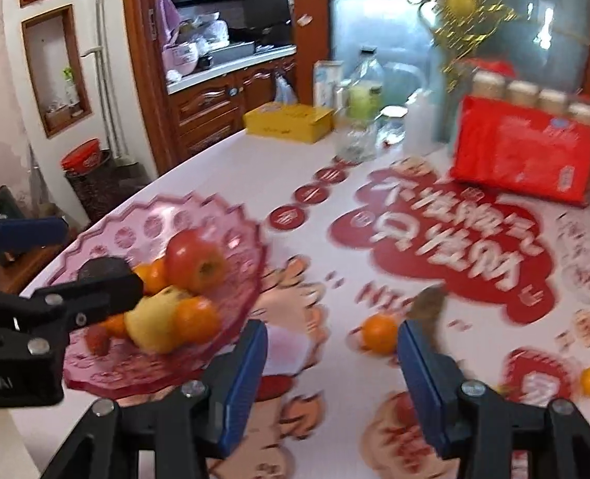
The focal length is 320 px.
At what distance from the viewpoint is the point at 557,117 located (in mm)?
374

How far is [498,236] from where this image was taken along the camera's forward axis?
39.4 centimetres

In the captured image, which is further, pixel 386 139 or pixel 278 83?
pixel 278 83

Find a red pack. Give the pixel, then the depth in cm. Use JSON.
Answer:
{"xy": [524, 156], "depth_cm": 42.1}

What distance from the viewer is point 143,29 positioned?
0.943 meters

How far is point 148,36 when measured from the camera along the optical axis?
97.7cm

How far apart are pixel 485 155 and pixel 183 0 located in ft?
6.654

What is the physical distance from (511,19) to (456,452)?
0.728m

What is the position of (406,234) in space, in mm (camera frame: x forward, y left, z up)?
(412, -150, 7)

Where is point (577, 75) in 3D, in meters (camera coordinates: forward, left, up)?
(0.391, -0.565, 0.350)

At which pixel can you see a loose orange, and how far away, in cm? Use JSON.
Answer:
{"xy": [380, 333], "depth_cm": 26.7}

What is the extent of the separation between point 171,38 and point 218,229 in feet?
4.622

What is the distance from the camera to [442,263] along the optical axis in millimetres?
366

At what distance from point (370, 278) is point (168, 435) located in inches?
12.60

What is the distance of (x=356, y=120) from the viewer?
0.567 meters

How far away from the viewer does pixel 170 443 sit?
0.193 feet

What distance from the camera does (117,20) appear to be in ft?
3.082

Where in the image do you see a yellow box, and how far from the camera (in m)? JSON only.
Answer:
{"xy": [289, 123], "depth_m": 0.651}

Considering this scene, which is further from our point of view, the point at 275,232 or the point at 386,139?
the point at 386,139

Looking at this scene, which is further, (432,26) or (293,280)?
(432,26)
